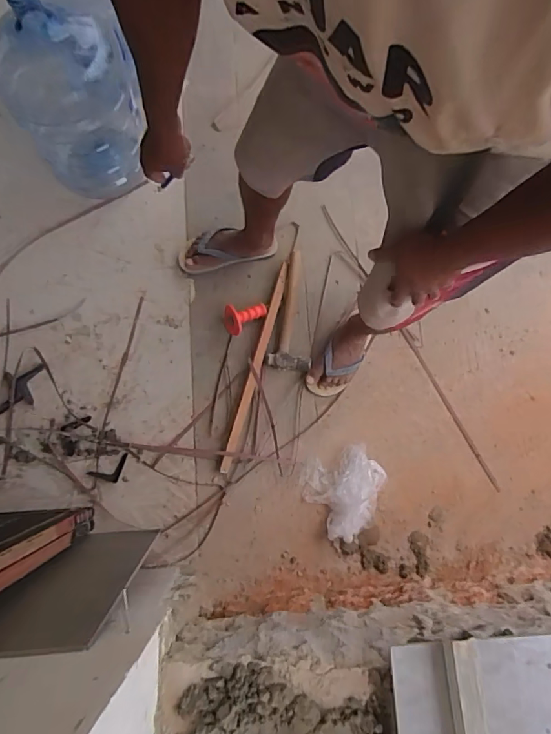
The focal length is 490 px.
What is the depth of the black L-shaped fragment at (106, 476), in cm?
116.1
